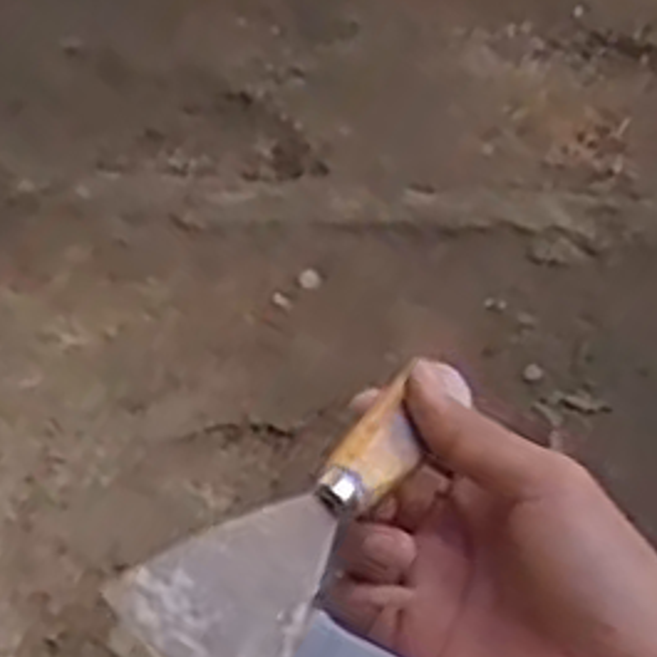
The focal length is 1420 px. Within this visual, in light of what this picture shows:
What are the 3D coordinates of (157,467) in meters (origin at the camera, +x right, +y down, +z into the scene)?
(-0.236, 0.192, 1.950)

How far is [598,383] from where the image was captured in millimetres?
1960

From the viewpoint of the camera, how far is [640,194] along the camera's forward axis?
2.170m

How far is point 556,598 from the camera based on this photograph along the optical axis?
43.8cm

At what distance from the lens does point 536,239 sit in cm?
217.4

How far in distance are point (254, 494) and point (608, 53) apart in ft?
3.021

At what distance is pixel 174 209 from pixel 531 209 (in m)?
0.554

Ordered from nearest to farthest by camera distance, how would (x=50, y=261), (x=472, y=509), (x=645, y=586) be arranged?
(x=645, y=586)
(x=472, y=509)
(x=50, y=261)

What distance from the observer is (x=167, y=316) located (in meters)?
2.109

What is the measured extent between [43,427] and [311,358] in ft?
1.293

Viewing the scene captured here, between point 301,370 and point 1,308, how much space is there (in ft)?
1.517

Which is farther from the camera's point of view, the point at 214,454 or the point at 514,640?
the point at 214,454

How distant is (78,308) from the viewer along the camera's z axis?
212.2cm

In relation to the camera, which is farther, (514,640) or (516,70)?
(516,70)

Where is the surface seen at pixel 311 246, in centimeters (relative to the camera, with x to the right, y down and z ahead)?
(-2.6, -12.3, 218.8)

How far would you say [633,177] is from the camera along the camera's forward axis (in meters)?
2.174

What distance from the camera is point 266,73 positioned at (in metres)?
2.506

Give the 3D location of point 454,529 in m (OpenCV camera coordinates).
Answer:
(0.044, 0.070, 0.490)

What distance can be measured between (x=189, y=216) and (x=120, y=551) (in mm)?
601

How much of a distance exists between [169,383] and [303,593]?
1.658 m

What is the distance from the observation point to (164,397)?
2046mm

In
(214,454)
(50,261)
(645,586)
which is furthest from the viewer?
(50,261)

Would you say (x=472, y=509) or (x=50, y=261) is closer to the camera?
(x=472, y=509)
